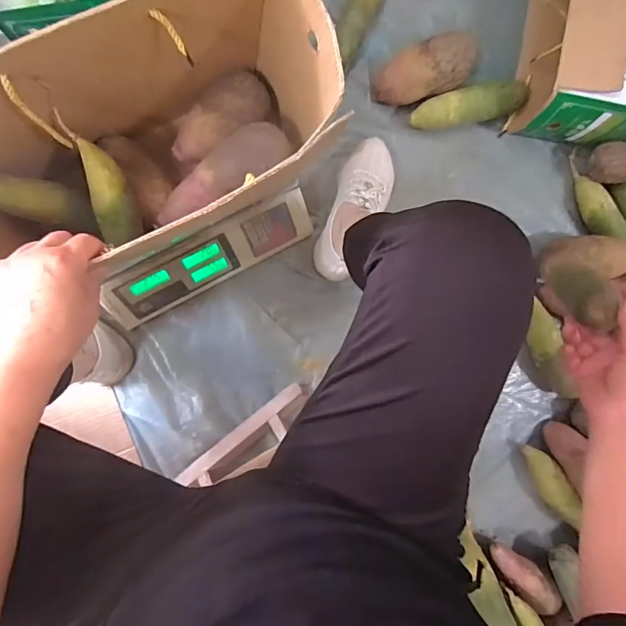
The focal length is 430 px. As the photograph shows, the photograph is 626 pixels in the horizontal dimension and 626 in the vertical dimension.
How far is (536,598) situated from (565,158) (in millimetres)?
773

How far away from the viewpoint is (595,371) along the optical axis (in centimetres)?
43.1

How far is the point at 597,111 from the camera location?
65.0 centimetres

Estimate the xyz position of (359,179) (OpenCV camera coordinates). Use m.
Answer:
(0.071, -0.209, 0.651)

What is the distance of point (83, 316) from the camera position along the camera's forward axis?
1.074 feet

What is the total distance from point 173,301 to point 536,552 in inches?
31.08

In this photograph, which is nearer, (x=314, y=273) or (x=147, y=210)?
(x=147, y=210)

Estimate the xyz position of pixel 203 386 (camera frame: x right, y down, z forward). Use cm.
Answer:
(-18.2, 12.0, 71.2)

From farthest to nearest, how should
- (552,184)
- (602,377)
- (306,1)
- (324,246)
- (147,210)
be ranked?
(552,184) → (324,246) → (147,210) → (602,377) → (306,1)

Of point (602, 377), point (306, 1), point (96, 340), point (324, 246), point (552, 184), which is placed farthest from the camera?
point (552, 184)

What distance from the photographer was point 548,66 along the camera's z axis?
0.711 metres

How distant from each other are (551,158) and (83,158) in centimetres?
77.8

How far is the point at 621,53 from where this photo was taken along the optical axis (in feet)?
2.015

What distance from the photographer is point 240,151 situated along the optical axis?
495 millimetres

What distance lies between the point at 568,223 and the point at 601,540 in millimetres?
589

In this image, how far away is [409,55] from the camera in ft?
2.142

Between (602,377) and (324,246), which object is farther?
(324,246)

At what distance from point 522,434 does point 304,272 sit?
1.655ft

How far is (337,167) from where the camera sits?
2.348ft

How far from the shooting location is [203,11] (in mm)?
388

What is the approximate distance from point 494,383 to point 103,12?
428 millimetres

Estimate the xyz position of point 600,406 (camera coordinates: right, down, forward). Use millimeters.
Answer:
(272, 88, 412)
